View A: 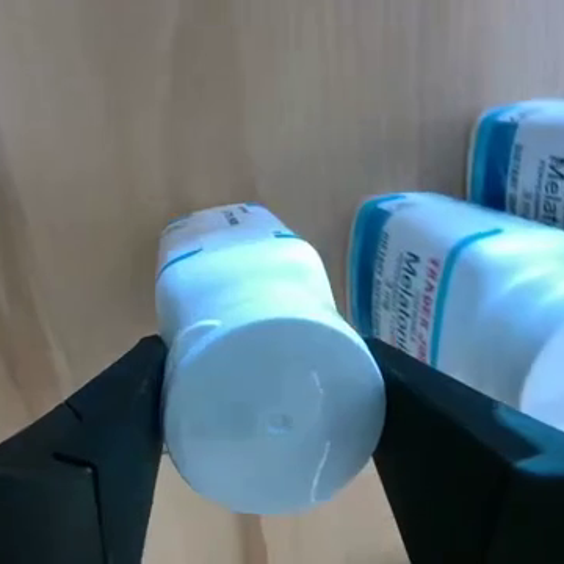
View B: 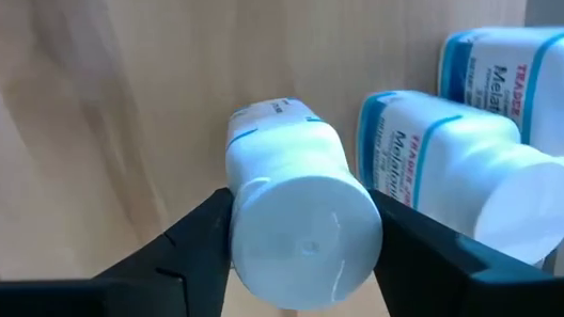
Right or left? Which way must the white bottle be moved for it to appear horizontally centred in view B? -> Left.
